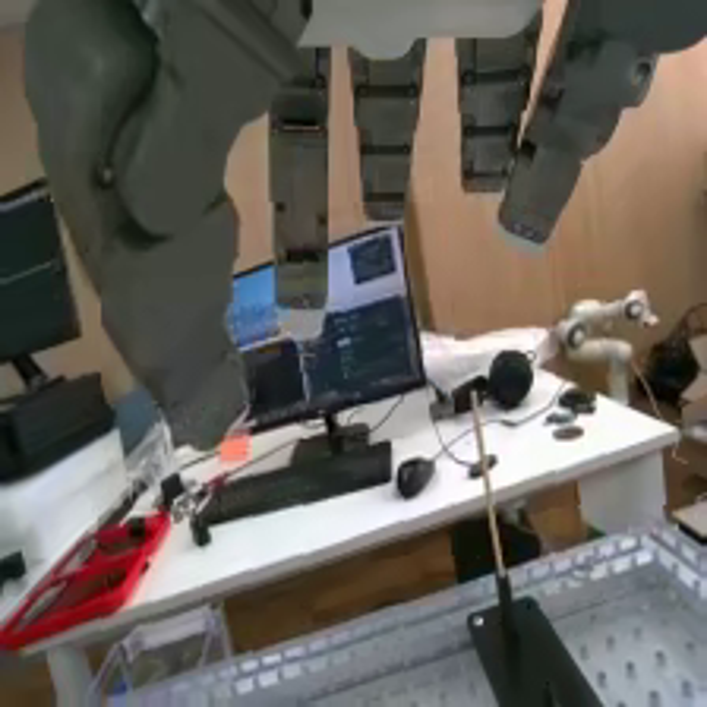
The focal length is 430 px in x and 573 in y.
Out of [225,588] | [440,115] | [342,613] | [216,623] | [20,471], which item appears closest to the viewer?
[216,623]

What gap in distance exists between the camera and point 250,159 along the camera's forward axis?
274.6 cm

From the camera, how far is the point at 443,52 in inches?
101.93

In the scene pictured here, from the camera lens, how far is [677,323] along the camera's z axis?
2899 millimetres

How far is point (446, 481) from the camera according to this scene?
33.63 inches

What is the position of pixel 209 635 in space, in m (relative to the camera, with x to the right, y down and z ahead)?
(-0.148, 0.214, 0.430)

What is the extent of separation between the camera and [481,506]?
30.73 inches

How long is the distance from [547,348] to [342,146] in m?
1.93

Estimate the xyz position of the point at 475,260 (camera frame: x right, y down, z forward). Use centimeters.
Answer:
(72.8, -43.1, 269.0)

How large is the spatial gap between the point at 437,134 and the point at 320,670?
8.423 ft

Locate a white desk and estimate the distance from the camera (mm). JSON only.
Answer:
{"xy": [301, 544], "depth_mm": 791}

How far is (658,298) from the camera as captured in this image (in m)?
2.87

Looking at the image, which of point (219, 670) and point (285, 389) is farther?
point (285, 389)

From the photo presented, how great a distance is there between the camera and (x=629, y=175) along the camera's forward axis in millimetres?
2765

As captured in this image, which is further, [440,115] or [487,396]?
[440,115]

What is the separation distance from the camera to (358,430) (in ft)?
3.88

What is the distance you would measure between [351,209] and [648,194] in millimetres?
1936

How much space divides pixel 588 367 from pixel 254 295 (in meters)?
2.60
